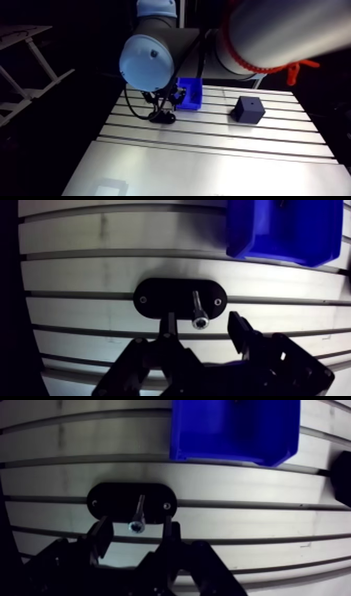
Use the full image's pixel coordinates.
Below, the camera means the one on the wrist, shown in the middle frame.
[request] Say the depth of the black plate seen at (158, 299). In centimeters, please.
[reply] 21.6 cm
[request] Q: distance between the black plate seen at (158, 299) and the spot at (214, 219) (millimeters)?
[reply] 106 mm
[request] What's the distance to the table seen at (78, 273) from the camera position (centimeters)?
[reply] 21.7 cm
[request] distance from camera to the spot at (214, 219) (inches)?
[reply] 7.8 in
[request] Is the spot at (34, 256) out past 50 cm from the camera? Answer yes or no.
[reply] no
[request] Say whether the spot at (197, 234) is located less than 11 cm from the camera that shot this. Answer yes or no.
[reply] no
